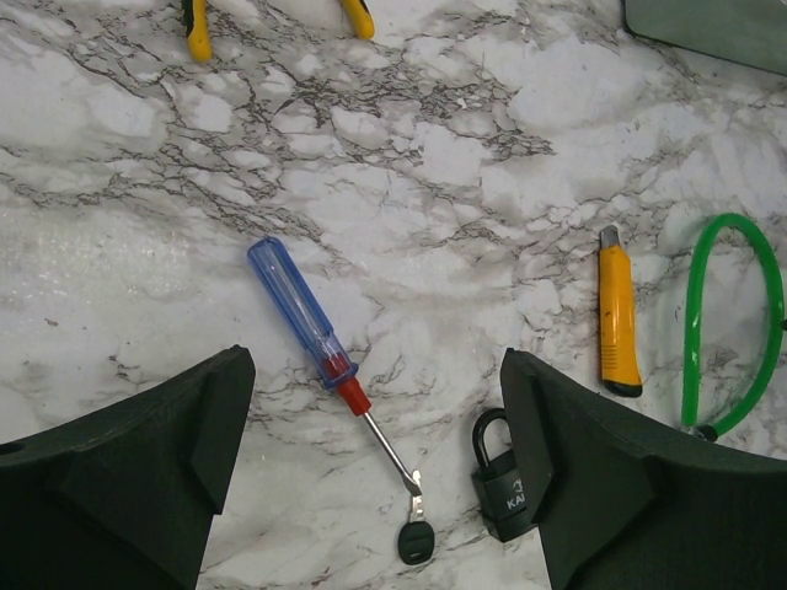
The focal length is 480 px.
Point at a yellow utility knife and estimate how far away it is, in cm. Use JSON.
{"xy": [621, 377], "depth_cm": 38.7}
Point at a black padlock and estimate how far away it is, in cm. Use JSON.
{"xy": [496, 479], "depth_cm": 33.4}
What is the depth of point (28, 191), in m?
0.24
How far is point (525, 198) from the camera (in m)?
0.37
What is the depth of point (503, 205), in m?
0.36
